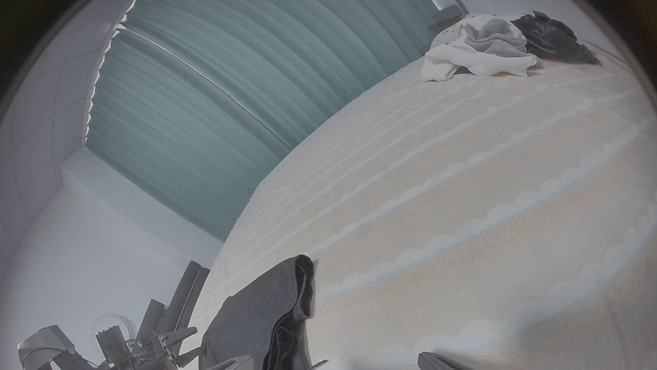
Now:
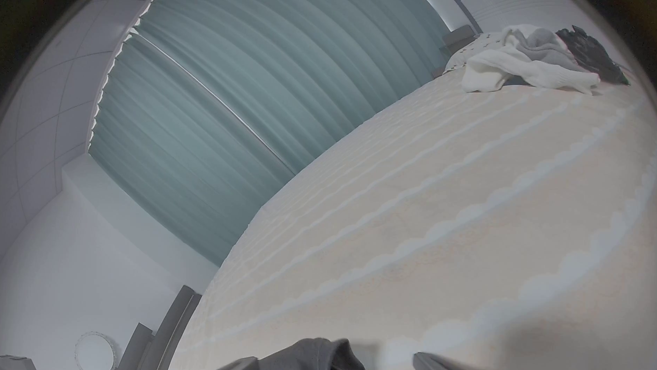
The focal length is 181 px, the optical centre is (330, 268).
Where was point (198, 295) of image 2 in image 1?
[206, 269]
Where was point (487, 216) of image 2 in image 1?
[380, 177]
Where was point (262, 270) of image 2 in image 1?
[267, 226]
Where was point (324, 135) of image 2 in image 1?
[317, 112]
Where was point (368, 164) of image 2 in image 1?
[341, 147]
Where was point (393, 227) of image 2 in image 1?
[340, 188]
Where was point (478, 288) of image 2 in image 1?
[363, 209]
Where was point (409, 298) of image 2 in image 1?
[338, 218]
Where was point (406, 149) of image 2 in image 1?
[365, 135]
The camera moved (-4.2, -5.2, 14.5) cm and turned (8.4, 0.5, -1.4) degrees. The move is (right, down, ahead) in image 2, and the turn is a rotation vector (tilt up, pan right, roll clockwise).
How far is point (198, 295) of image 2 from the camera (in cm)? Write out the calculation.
Match in image 1: (206, 269)
Lens distortion: too large to triangulate
Estimated depth ~ 183.7 cm
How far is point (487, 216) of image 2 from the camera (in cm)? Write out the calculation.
Match in image 1: (380, 177)
Lens distortion: too large to triangulate
Estimated depth ~ 10.1 cm
